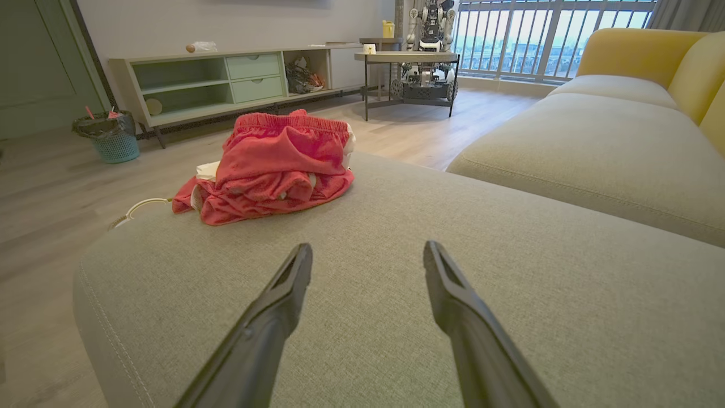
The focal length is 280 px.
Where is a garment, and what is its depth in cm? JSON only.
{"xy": [283, 173], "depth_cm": 32.6}
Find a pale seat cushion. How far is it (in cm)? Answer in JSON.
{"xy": [605, 153], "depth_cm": 56.5}
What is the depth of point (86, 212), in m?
1.123
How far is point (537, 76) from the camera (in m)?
3.284
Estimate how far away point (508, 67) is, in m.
3.437
